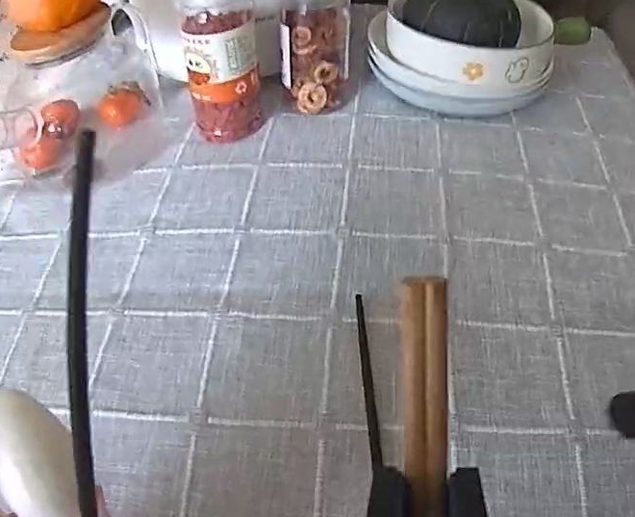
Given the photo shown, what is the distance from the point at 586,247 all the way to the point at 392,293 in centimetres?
14.8

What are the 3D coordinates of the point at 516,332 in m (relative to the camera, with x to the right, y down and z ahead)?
(0.121, 0.044, 0.344)

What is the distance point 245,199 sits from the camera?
0.431 m

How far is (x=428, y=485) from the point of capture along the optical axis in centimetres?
11.2

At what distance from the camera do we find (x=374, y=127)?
49.0 centimetres

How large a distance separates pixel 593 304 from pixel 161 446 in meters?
0.281

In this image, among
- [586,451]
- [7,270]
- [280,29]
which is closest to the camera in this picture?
[586,451]

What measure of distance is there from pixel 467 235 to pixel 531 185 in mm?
81

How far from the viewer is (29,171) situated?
47.0 cm

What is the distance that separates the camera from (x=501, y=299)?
0.362 metres

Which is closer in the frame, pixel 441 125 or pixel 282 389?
pixel 282 389

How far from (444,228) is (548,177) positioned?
11.0cm

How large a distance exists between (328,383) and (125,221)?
0.672ft

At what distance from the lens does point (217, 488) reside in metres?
0.286

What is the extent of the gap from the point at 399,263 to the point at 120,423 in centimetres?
20.1

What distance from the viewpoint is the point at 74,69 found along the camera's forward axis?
15.98 inches

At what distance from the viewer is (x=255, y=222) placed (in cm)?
41.5

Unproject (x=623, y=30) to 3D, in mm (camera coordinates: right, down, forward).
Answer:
(732, -601, 1266)

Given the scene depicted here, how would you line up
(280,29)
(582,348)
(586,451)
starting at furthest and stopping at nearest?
(280,29) > (582,348) > (586,451)

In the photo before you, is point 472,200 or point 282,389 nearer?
point 282,389

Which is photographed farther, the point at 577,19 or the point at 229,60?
the point at 577,19

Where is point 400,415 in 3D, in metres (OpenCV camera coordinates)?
(0.044, 0.084, 0.310)

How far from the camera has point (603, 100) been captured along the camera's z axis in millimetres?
522
